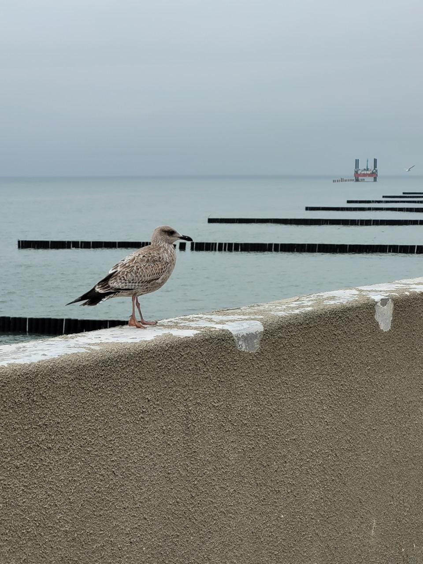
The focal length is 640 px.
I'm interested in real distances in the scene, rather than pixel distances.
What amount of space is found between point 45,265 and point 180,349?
92.8ft

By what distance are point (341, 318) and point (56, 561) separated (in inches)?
43.5

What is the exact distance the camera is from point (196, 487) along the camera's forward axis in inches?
68.4

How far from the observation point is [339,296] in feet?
7.29

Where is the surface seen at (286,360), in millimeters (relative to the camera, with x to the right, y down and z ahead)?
(223, 235, 1921)

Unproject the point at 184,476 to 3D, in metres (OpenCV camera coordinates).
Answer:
(-0.07, 0.51, 1.70)

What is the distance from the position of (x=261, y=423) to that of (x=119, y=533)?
51cm

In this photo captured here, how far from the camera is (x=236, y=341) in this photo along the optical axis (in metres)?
1.80

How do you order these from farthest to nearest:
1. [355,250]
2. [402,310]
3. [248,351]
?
[355,250] → [402,310] → [248,351]

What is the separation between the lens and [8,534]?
138 centimetres

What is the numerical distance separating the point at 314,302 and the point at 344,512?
27.0 inches

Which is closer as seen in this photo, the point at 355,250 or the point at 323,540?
the point at 323,540

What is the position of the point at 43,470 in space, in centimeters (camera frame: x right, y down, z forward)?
(-37, 42, 144)

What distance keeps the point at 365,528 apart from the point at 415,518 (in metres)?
0.27

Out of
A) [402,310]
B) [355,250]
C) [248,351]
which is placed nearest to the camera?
[248,351]

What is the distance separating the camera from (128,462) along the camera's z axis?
1589 millimetres

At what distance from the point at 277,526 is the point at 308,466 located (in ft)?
0.66

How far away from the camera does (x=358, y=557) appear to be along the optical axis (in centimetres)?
212

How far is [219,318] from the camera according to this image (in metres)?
1.95

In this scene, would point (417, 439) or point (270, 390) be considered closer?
point (270, 390)

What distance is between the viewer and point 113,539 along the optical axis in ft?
5.15

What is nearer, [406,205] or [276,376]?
[276,376]

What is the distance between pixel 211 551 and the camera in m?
1.77
